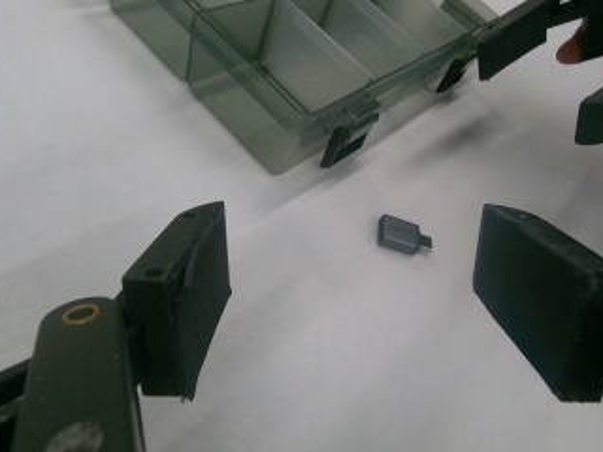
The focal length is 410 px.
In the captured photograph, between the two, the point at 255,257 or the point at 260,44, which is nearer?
the point at 255,257

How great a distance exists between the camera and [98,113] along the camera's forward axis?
0.571 ft

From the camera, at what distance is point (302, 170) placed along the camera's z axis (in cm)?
19.6

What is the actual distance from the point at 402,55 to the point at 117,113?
5.67 inches

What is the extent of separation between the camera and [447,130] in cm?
25.2

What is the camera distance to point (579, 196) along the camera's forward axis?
0.266 meters

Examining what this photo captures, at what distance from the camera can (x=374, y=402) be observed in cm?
15.1

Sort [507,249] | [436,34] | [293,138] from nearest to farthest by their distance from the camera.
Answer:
[507,249], [293,138], [436,34]

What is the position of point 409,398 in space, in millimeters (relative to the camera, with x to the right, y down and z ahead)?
(42, 67, 157)

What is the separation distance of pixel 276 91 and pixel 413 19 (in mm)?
145

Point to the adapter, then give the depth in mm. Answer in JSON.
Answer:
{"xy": [402, 234], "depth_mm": 187}

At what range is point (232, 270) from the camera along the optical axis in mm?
159

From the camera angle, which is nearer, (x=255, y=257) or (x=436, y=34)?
(x=255, y=257)

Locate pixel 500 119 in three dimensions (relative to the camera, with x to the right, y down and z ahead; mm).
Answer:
(138, -74, 280)

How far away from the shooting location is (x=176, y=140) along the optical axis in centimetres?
18.0

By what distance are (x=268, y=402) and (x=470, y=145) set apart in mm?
196

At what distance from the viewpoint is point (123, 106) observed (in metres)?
0.180

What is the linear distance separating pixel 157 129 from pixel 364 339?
0.126 metres
